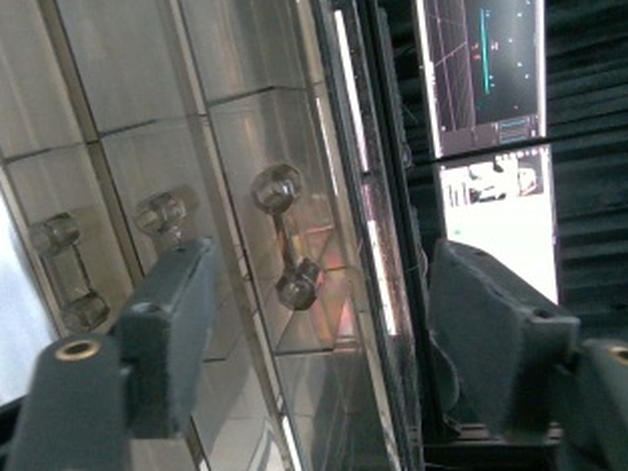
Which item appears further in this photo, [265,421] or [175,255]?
[265,421]

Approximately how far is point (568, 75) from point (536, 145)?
45.0 cm

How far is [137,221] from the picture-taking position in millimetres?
96

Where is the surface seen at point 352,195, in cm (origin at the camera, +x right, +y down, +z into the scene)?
(0.8, -0.8, 9.3)

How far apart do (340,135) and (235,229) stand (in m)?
0.03

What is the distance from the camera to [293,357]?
11.4 centimetres

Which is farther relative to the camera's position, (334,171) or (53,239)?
(53,239)

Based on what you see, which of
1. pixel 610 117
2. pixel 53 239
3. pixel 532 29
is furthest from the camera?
pixel 610 117

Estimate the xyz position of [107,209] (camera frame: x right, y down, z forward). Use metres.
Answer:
(-0.058, -0.007, 0.119)

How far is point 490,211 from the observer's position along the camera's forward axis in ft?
4.70

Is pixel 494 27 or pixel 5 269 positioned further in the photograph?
pixel 494 27

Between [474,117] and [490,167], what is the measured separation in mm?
165

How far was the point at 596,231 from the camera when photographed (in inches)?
67.97

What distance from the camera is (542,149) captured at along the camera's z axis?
1.39 metres

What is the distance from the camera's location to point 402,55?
146.0 centimetres

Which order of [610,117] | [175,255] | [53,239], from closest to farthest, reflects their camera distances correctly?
1. [175,255]
2. [53,239]
3. [610,117]

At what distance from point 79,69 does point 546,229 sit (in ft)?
5.03

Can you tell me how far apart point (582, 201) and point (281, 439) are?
1.88 metres

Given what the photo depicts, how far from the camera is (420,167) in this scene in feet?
4.78

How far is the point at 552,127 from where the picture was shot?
148.4 cm

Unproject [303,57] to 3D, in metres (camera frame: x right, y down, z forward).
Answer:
(-0.002, -0.033, 0.081)

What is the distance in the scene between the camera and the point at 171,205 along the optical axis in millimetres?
103

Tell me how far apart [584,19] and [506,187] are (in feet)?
2.38
